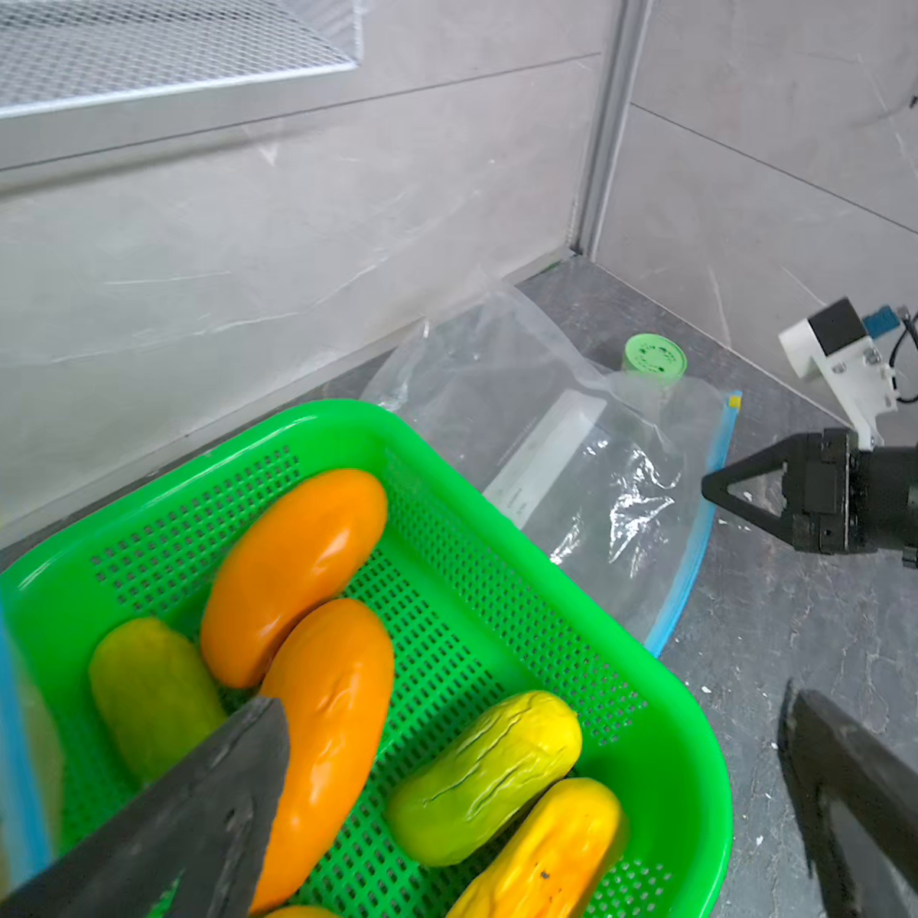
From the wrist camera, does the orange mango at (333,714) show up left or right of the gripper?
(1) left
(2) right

1

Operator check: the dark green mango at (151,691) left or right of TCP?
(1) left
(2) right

1

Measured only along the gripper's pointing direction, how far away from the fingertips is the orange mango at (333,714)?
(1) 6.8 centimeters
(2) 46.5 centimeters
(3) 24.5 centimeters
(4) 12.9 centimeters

4

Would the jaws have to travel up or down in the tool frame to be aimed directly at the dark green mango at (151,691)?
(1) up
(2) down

2

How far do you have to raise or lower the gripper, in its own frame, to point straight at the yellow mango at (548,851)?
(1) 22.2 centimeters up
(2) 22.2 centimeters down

2

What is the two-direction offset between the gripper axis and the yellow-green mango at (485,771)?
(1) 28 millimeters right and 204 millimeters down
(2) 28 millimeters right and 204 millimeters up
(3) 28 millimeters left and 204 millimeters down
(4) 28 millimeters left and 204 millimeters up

3

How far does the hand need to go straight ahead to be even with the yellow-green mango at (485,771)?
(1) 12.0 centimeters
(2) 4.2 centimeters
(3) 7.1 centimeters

1

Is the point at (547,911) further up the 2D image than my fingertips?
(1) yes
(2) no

2

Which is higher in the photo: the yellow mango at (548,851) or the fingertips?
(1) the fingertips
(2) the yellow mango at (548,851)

1

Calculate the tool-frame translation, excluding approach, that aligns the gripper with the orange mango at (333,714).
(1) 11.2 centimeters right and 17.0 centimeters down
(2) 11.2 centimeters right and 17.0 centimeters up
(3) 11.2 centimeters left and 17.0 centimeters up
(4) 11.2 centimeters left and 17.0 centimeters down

4

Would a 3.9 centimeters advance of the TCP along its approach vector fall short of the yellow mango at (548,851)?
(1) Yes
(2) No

1

